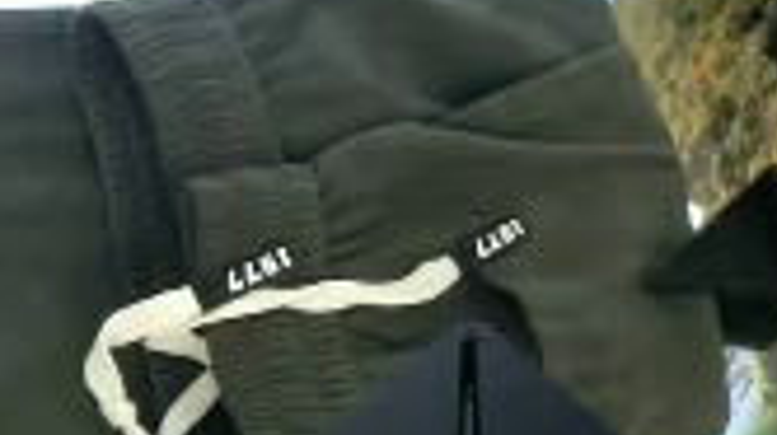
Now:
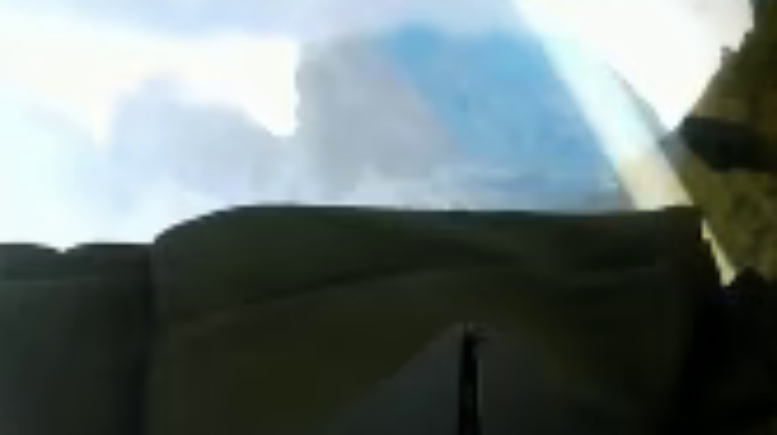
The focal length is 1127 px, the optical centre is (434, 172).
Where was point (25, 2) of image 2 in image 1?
out of view
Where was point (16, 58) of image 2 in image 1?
out of view
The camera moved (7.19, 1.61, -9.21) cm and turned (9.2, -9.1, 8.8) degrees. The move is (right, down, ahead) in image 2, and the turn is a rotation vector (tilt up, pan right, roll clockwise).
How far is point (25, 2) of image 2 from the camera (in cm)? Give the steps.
Match in image 1: out of view, so can't triangulate
Depth by eye: about 63.7 cm
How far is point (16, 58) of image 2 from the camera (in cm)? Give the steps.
Match in image 1: out of view, so can't triangulate
Depth by eye: about 61.9 cm
